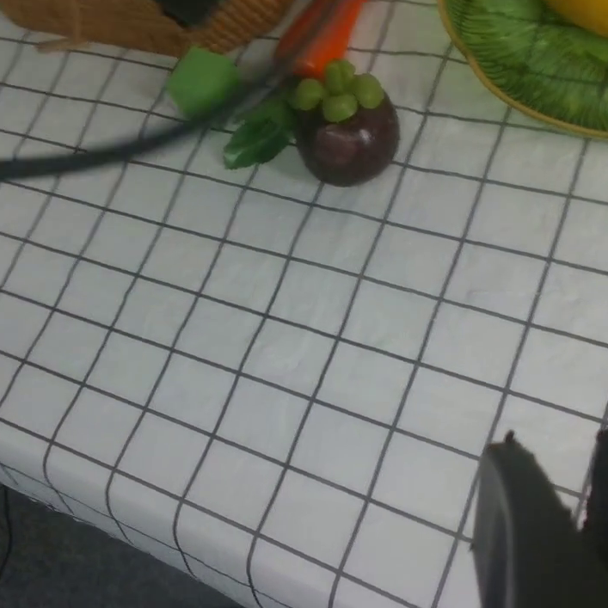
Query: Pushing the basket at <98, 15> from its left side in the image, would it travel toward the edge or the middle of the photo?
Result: the middle
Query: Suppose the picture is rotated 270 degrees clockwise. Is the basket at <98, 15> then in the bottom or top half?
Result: bottom
